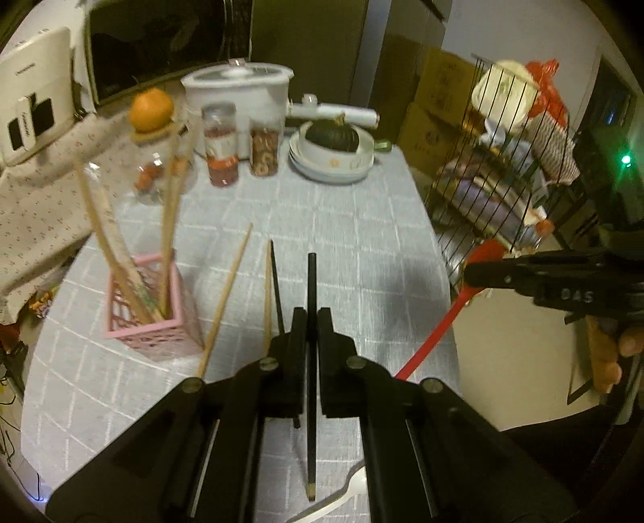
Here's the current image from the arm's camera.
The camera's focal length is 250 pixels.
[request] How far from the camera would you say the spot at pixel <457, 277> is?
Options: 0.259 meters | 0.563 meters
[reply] 0.563 meters
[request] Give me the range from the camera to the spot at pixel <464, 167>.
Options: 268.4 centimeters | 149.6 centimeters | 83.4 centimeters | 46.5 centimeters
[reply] 46.5 centimeters
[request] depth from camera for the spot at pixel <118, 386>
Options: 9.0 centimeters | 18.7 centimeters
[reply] 18.7 centimeters
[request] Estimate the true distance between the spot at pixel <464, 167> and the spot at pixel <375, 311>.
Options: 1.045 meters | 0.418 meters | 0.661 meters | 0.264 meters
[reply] 0.418 meters
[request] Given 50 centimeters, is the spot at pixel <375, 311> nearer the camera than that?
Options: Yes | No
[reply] Yes
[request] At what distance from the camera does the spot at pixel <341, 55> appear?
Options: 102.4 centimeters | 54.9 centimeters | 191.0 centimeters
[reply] 54.9 centimeters
